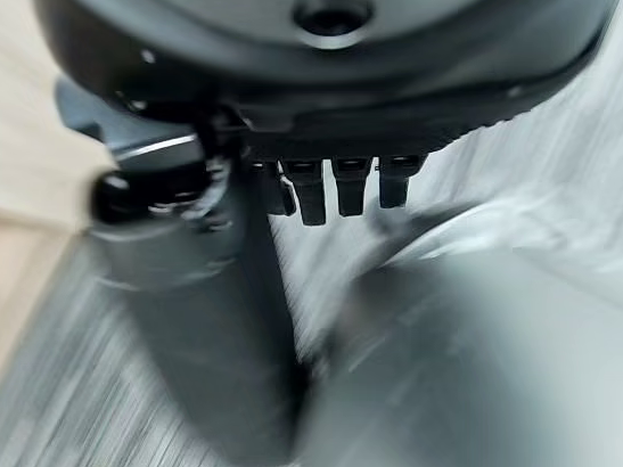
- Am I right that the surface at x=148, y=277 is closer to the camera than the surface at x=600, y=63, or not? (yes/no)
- yes
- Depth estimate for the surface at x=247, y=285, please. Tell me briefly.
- Relative to the camera, the surface at x=247, y=285 sits at a depth of 2.7 inches.
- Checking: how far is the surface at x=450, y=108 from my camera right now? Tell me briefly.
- The surface at x=450, y=108 appears at a camera distance of 2.0 inches.
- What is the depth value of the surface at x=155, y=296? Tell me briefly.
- The estimated depth of the surface at x=155, y=296 from the camera is 2.5 inches.
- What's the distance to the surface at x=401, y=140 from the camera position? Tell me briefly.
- From the lens, the surface at x=401, y=140 is about 2.3 inches away.
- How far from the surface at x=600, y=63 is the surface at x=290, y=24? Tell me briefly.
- The straight-line distance between the surface at x=290, y=24 and the surface at x=600, y=63 is 25.2 inches.
